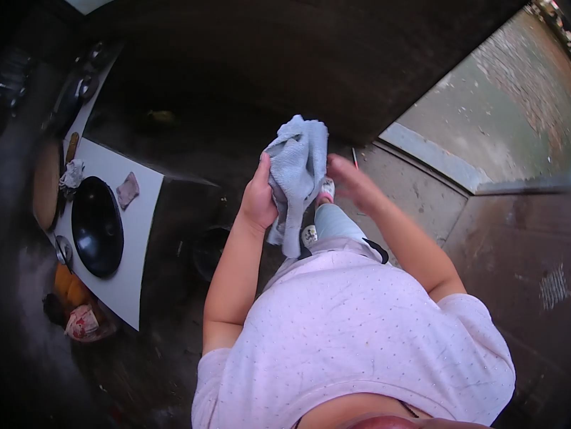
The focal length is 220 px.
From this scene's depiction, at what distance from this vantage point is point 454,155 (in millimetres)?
1220

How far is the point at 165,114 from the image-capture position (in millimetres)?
1184

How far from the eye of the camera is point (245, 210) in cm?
33.0

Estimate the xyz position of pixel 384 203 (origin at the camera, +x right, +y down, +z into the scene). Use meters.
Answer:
(0.169, -0.018, 0.349)

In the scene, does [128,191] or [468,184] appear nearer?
[128,191]

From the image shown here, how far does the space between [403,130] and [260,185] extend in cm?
134.8

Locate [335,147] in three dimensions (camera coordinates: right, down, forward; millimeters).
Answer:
(298, -401, 1240)

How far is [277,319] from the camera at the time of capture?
0.234 meters

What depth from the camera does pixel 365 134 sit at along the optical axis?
109.1cm

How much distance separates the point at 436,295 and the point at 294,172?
11.92 inches

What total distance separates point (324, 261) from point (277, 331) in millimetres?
167

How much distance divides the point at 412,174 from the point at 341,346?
54.45 inches

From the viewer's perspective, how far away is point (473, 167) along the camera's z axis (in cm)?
120.8

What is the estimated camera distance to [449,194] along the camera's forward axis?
1.210 m

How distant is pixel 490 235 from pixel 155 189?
1.569m

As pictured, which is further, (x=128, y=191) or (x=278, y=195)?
(x=128, y=191)

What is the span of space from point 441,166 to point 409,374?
1.521 meters

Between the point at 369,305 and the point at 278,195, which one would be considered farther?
the point at 278,195

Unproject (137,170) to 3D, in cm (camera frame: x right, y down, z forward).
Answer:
(-54.4, -15.4, 65.6)

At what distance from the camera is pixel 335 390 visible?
140mm

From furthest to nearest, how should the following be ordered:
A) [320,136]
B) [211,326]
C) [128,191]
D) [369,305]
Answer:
[128,191] → [320,136] → [211,326] → [369,305]

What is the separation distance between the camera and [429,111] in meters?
1.227

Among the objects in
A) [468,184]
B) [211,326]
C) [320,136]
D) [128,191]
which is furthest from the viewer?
[468,184]
